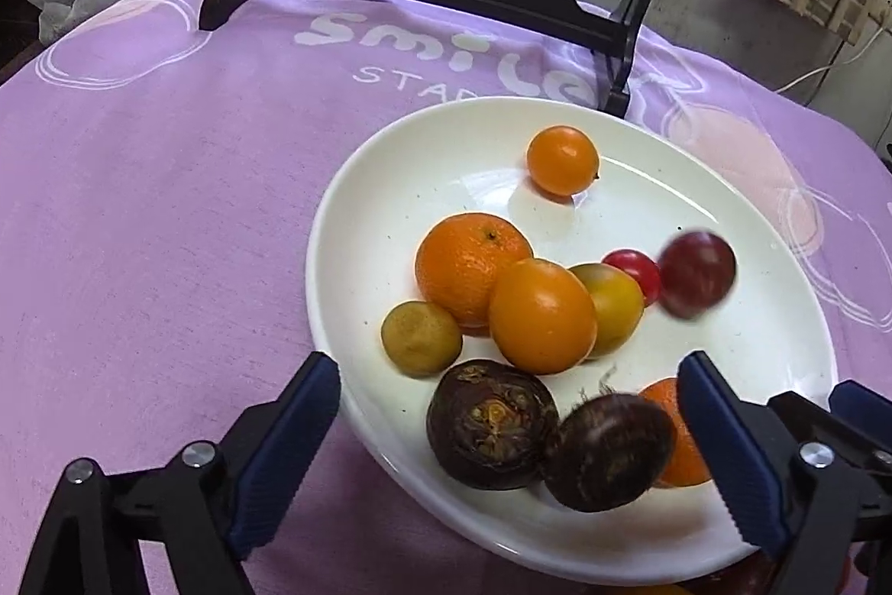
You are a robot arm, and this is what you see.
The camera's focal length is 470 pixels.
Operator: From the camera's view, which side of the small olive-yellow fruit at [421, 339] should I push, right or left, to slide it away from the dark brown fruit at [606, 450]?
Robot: right
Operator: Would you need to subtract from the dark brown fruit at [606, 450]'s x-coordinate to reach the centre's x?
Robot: yes
